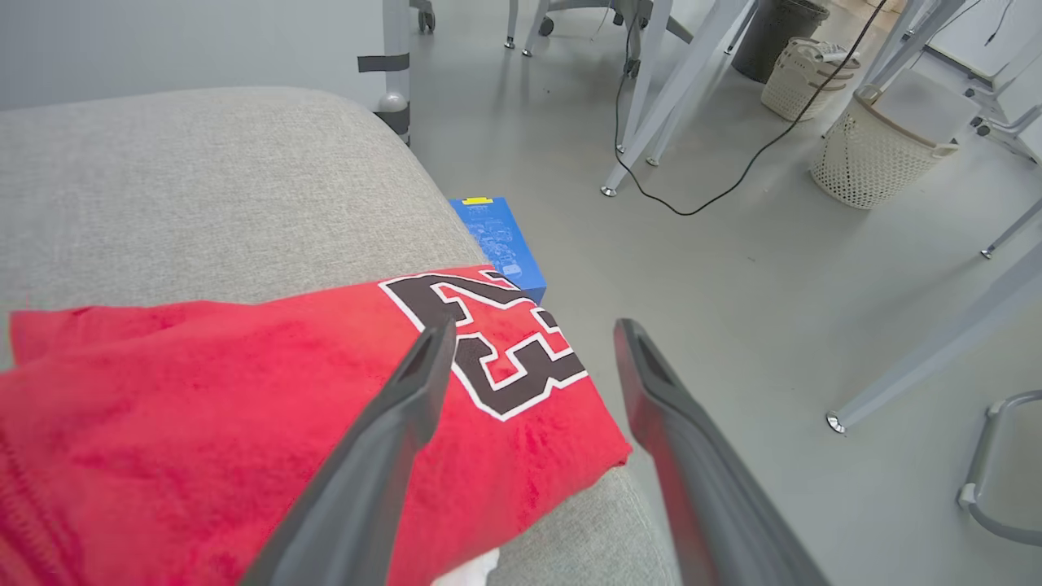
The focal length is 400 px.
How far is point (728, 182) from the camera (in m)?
1.269
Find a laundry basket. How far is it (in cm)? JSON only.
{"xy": [873, 157], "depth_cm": 119.4}
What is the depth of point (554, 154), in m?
1.200
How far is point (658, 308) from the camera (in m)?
0.912
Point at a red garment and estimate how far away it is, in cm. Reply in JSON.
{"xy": [182, 405], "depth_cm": 13.3}
